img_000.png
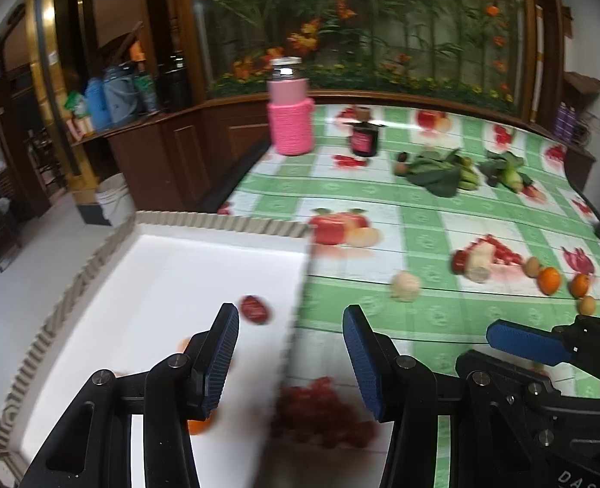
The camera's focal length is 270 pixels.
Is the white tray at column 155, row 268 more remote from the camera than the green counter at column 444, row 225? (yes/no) no
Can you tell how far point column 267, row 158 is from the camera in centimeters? 48.7
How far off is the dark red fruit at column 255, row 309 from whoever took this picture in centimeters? 20.6
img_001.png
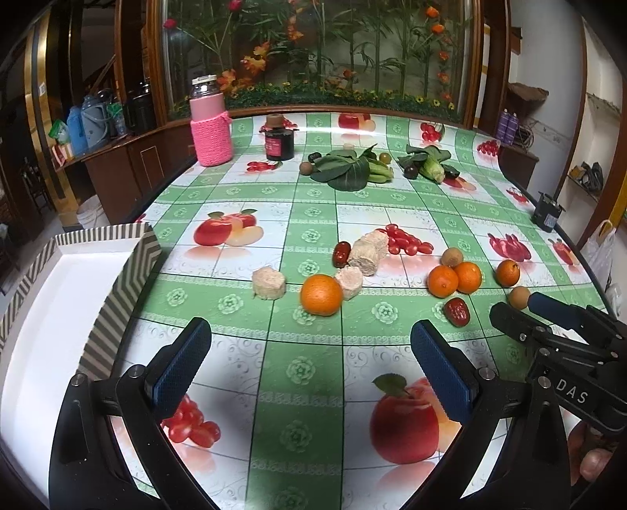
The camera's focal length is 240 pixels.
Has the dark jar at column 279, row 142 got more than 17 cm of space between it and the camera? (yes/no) yes
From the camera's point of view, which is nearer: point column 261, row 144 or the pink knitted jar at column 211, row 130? pink knitted jar at column 211, row 130
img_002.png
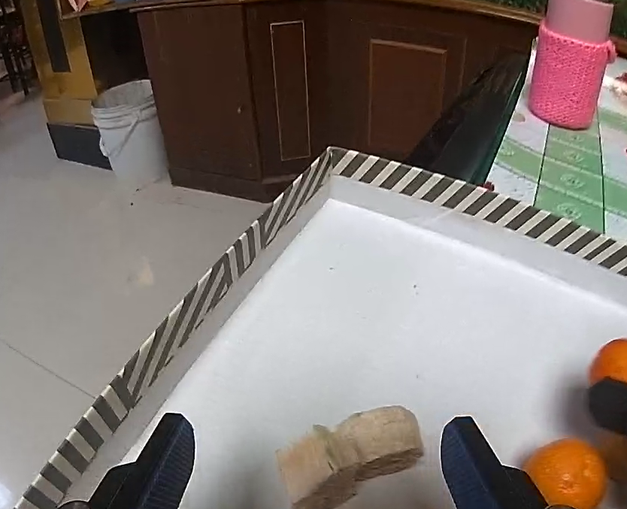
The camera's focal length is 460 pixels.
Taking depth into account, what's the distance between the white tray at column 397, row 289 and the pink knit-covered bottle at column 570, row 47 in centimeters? 33.8
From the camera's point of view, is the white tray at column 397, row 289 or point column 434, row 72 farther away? point column 434, row 72
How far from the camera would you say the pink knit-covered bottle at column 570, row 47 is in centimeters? 37.4
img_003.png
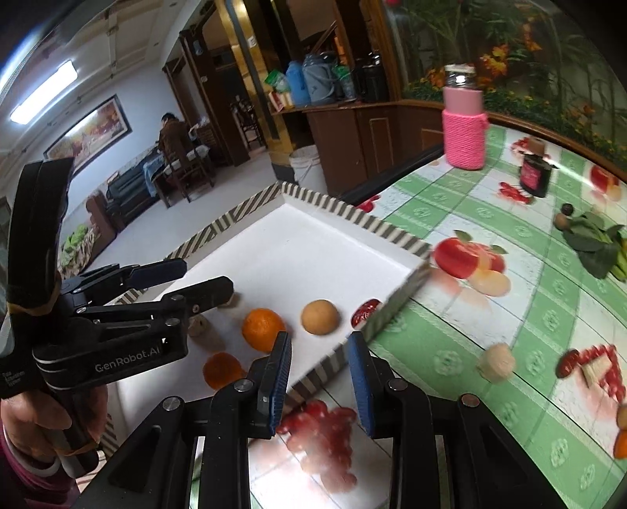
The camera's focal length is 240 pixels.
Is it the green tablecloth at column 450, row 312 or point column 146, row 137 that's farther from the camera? point column 146, row 137
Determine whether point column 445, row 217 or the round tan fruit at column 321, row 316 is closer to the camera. round tan fruit at column 321, row 316
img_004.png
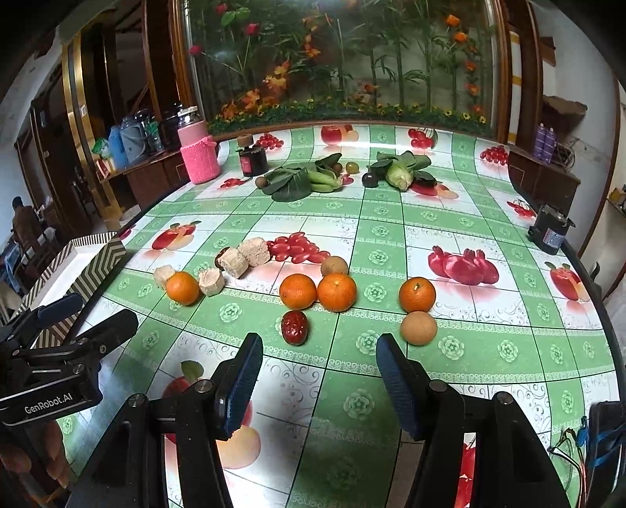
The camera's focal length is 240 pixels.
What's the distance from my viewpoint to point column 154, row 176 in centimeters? 121.2
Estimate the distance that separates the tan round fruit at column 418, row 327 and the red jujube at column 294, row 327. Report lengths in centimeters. 9.1
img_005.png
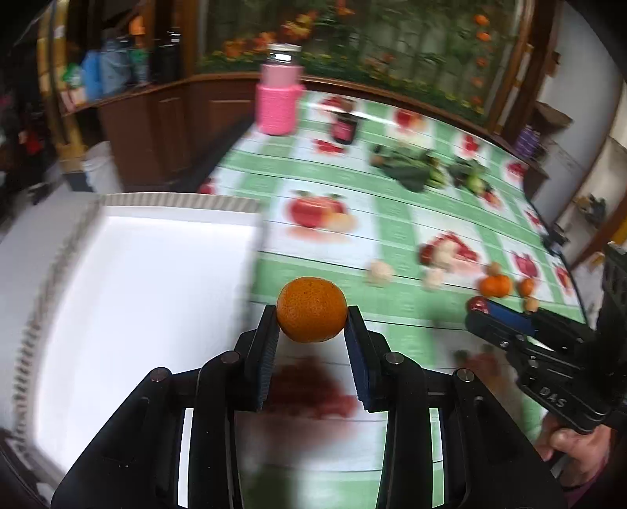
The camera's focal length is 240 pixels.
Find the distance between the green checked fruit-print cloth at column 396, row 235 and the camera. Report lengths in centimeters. 30.1
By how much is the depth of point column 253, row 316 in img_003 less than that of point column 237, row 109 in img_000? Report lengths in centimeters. 103.5
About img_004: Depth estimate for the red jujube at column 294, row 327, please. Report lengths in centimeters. 17.6
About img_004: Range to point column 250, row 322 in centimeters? 20.3
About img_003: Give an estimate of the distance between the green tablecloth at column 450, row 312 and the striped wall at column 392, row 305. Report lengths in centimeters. 6.2
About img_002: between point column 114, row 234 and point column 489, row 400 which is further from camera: point column 114, row 234
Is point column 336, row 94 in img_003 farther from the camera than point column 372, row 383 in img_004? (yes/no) yes
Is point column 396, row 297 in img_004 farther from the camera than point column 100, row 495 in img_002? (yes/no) yes
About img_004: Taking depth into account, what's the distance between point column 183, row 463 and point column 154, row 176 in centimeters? 169.9
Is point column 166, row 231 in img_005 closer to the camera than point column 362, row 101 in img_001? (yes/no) yes
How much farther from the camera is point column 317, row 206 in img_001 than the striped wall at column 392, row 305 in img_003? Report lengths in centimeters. 15.1
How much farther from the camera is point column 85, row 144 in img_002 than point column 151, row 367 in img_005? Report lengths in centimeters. 174.1
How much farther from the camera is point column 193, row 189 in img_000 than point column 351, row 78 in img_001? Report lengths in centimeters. 44.3
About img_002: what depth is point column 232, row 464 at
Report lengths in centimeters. 16.2
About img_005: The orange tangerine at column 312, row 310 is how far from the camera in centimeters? 10.5
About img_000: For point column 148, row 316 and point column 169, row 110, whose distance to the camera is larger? point column 169, row 110
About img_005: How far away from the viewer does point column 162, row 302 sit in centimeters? 18.7
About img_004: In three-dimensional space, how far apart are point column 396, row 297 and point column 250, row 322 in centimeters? 13.2
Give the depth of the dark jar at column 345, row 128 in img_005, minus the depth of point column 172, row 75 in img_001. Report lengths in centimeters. -49.2
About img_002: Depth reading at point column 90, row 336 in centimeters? 120.2
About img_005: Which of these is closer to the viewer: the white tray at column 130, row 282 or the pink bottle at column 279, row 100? white tray
